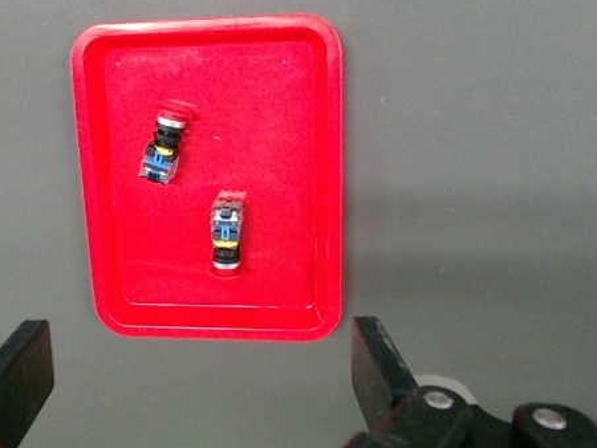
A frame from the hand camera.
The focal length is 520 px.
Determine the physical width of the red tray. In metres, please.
About 0.267 metres.
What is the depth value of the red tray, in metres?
About 0.515 metres.
